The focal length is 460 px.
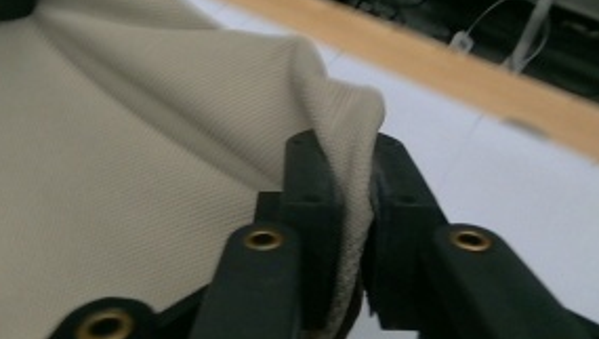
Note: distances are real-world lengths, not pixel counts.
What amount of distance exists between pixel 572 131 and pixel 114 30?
0.335m

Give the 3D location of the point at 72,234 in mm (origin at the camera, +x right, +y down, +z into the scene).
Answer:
(-63, 18, 128)

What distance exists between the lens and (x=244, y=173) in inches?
4.93

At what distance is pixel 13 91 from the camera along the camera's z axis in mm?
149

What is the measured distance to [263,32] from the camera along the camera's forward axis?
386 millimetres

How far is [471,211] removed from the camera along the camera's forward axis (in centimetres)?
26.9

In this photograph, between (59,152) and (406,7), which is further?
(406,7)

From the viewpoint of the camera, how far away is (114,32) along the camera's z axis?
142 millimetres

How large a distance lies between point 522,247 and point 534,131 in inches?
4.85

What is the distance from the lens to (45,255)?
124 millimetres

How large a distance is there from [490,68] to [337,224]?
371 mm

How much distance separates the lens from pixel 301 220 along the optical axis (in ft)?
0.242

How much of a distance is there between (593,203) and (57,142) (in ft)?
0.962

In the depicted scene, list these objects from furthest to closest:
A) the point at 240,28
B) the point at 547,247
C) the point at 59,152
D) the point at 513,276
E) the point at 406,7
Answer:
the point at 406,7 → the point at 240,28 → the point at 547,247 → the point at 59,152 → the point at 513,276

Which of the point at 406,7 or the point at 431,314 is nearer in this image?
the point at 431,314

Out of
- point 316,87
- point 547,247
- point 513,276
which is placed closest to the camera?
point 513,276

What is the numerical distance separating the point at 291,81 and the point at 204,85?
1.01 inches

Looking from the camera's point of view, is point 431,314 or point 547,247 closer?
point 431,314

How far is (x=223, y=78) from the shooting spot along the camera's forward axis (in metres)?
0.129

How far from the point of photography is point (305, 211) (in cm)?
7.4

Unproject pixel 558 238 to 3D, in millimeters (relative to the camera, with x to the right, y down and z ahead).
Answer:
(148, 40, 261)

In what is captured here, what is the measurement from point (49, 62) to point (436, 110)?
0.255 meters

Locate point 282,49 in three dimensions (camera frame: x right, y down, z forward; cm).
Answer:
(-0.5, -3.4, 12.8)
